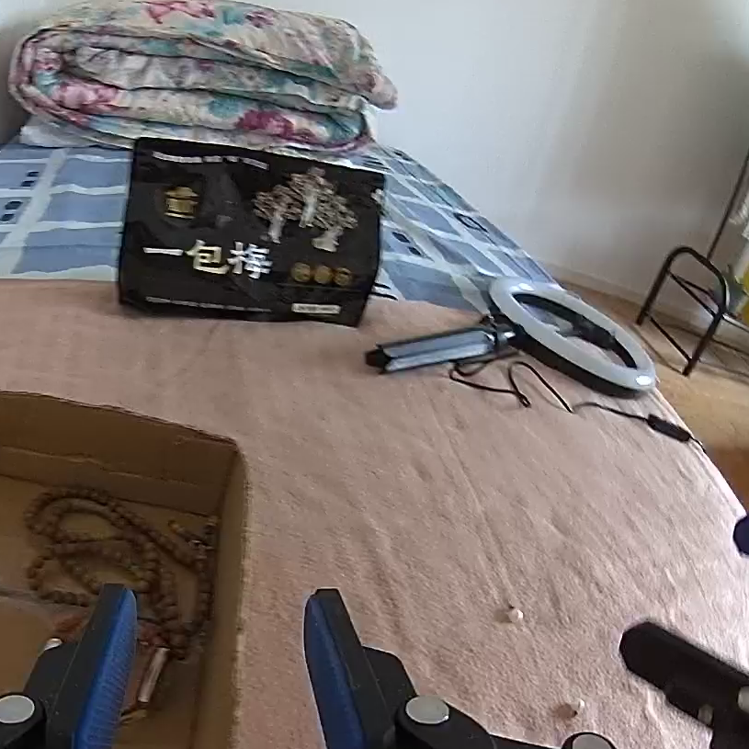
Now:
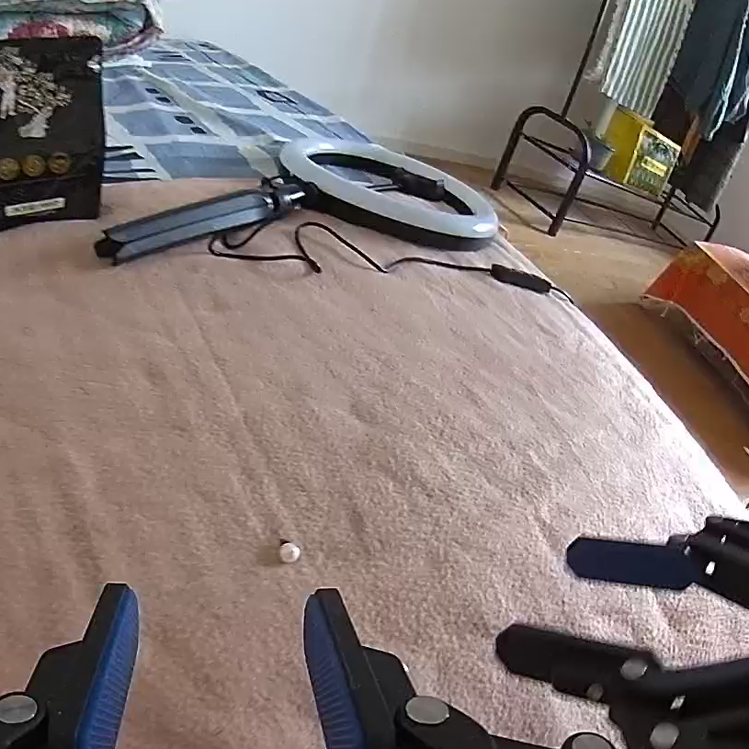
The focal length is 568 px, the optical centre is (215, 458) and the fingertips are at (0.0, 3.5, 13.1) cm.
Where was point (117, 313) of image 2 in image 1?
[389, 417]
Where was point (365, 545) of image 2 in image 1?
[559, 618]
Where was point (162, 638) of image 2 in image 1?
[437, 660]
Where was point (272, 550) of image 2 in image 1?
[504, 612]
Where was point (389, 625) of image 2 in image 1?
[572, 674]
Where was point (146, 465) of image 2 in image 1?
[423, 539]
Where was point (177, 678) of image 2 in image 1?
[448, 687]
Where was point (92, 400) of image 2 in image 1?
[382, 483]
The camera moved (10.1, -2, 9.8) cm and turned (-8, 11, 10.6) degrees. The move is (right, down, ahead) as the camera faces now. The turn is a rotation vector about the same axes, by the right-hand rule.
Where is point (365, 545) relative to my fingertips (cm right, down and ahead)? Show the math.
Same point in image 1: (559, 618)
Lens distortion: too large to triangulate
Depth ~ 26.0 cm
Right of the camera ~ 7.1 cm
Down from the camera ~ 4.1 cm
Offset = (right, down, depth) - fingertips = (7.1, 4.1, 26.0) - (0.0, 3.5, 13.1) = (7.1, 0.6, 12.9) cm
Would closing now pinch that exact spot? no
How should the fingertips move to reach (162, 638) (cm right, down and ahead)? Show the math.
Same point in image 1: (437, 660)
Lens distortion: too large to triangulate
Depth ~ 21.7 cm
Right of the camera ~ -2.1 cm
Down from the camera ~ 7.1 cm
Offset = (right, down, depth) - fingertips = (-2.1, 7.1, 21.7) - (0.0, 3.5, 13.1) = (-2.1, 3.6, 8.6) cm
Would closing now pinch that exact spot? no
